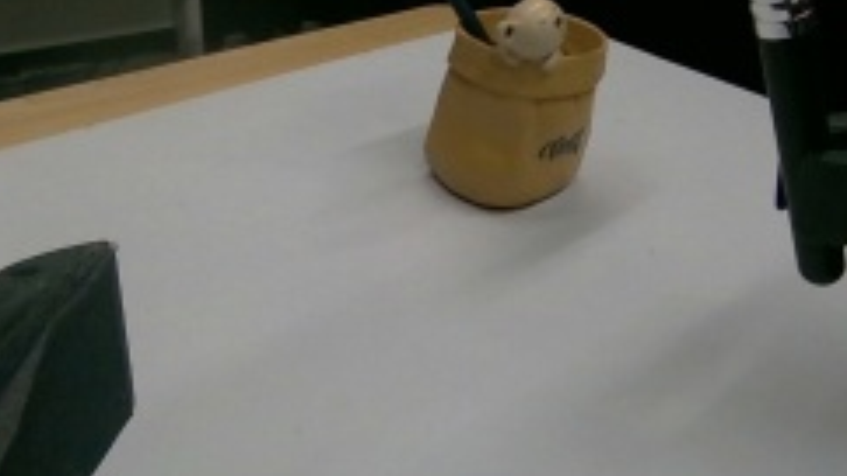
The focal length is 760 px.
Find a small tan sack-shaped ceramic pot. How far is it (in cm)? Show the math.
Position in the image: (512, 131)
Endpoints: (442, 89), (588, 128)
Apparent size = √((588 - 442)² + (128 - 89)²) = 151 px
Physical size ≈ 7.3 cm
Distance from the camera = focal length · physical size / apparent size = 760 · 7.3 / 151 = 36.7 cm
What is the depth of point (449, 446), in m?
0.252
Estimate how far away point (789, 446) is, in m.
0.265
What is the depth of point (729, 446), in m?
0.262
